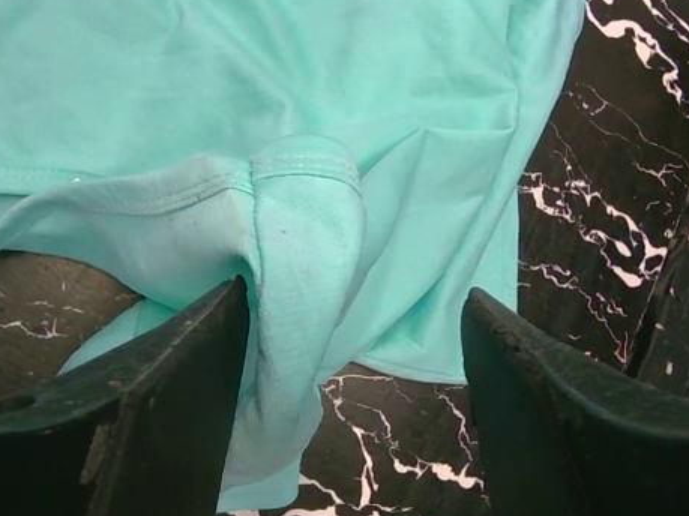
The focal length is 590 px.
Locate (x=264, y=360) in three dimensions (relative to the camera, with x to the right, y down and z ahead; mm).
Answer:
(-19, 25, 147)

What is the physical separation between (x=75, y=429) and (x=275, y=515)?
0.259 meters

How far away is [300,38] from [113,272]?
0.486ft

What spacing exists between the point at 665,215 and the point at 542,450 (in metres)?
0.370

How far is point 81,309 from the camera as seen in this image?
0.271m

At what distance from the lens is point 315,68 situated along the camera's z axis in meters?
0.296

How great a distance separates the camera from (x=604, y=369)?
0.302ft

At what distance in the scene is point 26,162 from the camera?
258 mm

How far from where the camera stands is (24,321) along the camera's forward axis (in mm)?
263

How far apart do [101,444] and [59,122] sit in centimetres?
23.6

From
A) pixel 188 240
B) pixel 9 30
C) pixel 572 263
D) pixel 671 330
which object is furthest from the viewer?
pixel 671 330

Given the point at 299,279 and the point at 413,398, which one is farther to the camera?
the point at 413,398

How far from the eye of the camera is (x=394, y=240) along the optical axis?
28.6cm

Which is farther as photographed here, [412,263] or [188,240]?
[412,263]

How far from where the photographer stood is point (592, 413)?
70mm

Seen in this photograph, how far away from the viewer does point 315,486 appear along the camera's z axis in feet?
1.002

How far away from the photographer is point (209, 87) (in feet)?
0.927

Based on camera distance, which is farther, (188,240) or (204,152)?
(204,152)

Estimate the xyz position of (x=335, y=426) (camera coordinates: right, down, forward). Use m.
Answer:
(-0.004, 0.087, 0.310)

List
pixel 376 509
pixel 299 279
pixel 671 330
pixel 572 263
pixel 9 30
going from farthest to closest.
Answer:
pixel 671 330
pixel 572 263
pixel 376 509
pixel 9 30
pixel 299 279

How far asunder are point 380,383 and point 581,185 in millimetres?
181

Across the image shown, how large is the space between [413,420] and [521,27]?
0.231 metres

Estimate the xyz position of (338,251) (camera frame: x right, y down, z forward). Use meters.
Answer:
(-0.001, -0.002, 0.154)
